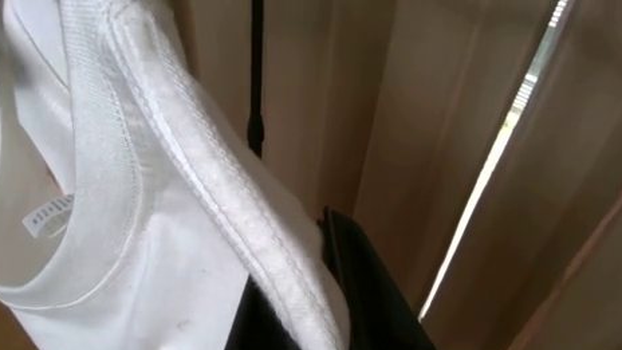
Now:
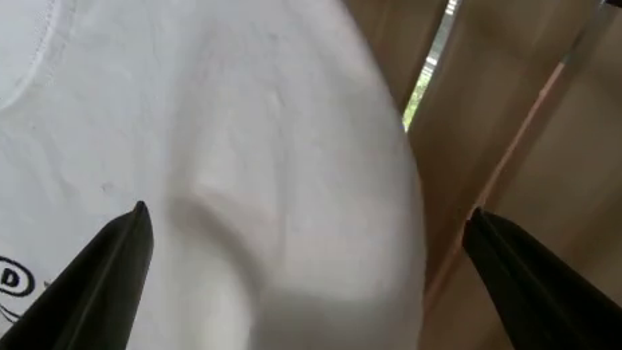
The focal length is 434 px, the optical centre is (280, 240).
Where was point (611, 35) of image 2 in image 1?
out of view
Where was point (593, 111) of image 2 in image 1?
out of view
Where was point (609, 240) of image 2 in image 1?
out of view
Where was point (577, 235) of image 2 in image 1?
out of view
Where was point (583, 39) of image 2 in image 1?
out of view
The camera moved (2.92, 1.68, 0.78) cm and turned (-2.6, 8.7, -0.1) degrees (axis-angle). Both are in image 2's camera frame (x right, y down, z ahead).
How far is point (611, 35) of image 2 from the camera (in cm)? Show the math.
Same point in image 1: out of view, so can't triangulate
Depth by eye ~ 47.1 cm
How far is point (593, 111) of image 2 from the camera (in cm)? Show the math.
Same point in image 1: out of view, so can't triangulate
Depth by eye ~ 51.8 cm
